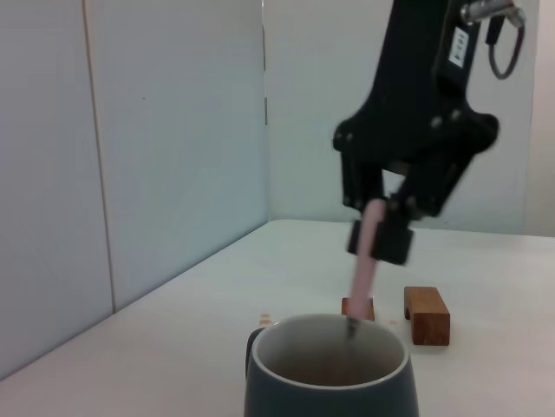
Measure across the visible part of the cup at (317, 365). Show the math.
Actual span: about 7.9 cm
Edge pixels: (247, 365), (410, 365)
Span in the image = 410 - 247 = 163 px
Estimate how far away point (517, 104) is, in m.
0.760
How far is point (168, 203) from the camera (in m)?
0.634
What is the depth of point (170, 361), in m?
0.447
